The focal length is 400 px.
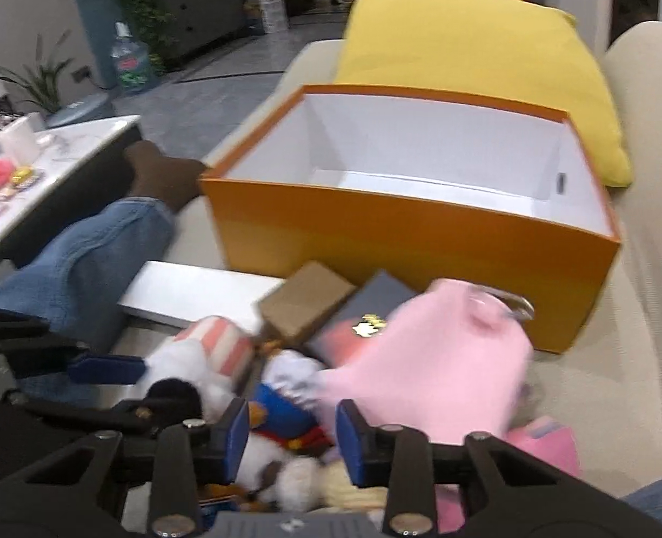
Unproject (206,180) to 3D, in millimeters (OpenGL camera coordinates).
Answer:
(-90, 67, -285)

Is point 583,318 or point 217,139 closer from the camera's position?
point 583,318

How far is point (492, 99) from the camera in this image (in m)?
0.342

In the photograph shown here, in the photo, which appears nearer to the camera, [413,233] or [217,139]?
[413,233]

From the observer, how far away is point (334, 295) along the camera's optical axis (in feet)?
0.905

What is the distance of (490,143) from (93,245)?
15.52 inches

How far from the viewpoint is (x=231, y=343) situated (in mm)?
267

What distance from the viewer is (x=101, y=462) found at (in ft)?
0.219

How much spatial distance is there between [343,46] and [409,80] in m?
0.123

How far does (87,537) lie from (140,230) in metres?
0.392

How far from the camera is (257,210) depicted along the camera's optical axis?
290 millimetres

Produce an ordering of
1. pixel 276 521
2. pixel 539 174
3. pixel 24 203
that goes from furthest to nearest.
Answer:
1. pixel 24 203
2. pixel 539 174
3. pixel 276 521

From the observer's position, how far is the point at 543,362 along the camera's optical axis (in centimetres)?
28.5

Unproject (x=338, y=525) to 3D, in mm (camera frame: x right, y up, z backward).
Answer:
(2, -39, -54)

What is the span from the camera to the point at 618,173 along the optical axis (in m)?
0.413

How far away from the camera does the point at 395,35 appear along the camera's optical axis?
0.487 m

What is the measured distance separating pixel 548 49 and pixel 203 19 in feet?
8.960

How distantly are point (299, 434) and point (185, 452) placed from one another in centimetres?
15.4

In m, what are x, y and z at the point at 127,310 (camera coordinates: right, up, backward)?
(-0.186, -0.035, -0.339)

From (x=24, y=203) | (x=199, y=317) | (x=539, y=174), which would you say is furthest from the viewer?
(x=24, y=203)

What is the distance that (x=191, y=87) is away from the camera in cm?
196.8

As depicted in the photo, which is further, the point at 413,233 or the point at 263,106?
the point at 263,106

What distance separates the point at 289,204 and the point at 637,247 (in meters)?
0.405
